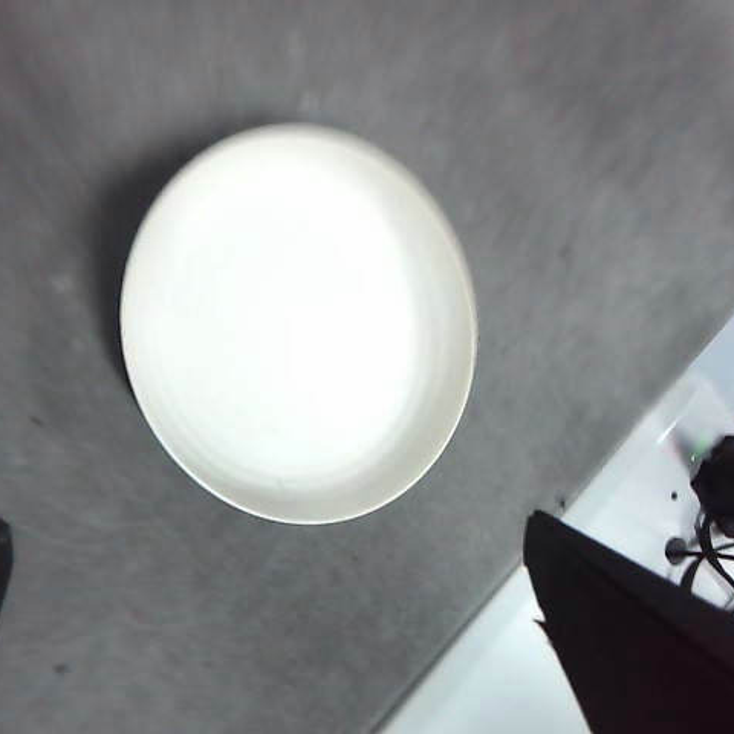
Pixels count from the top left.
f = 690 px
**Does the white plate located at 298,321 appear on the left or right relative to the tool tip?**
Right.

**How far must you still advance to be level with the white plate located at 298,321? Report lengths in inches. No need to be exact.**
11 inches.

